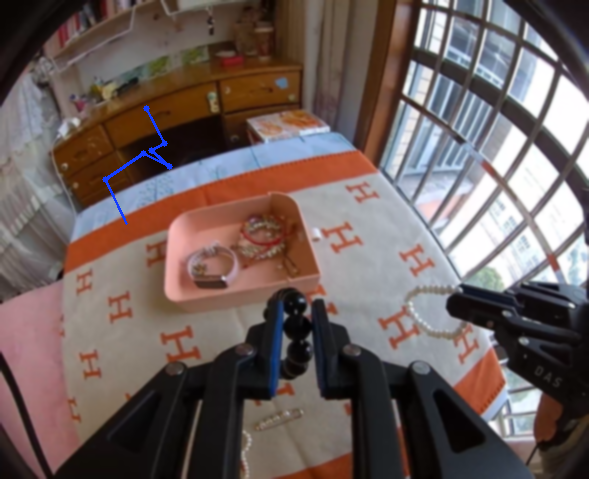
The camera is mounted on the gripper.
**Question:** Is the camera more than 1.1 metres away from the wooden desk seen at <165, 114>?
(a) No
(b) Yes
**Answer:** (a)

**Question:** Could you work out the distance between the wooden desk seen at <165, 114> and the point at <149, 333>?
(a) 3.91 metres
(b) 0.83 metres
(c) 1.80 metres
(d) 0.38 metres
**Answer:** (b)

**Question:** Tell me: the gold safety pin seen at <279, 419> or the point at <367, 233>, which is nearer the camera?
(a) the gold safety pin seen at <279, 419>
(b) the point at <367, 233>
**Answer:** (a)

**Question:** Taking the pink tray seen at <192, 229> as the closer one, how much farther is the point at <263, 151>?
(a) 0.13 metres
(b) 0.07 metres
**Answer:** (a)

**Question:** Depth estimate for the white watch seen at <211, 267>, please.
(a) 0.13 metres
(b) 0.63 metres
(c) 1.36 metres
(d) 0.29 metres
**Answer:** (d)

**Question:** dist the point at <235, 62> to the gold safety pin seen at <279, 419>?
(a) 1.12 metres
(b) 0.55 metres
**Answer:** (a)

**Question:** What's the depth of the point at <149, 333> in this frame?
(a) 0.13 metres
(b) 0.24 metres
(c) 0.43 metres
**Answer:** (b)

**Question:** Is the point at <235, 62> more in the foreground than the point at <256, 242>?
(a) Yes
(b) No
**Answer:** (b)

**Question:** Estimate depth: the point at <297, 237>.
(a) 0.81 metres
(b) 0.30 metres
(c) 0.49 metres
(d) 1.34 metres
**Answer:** (b)

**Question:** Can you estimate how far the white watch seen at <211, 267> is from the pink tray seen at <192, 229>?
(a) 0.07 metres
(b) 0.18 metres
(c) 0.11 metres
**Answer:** (a)

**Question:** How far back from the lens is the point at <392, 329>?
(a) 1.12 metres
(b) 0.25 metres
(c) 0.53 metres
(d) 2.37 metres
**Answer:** (b)

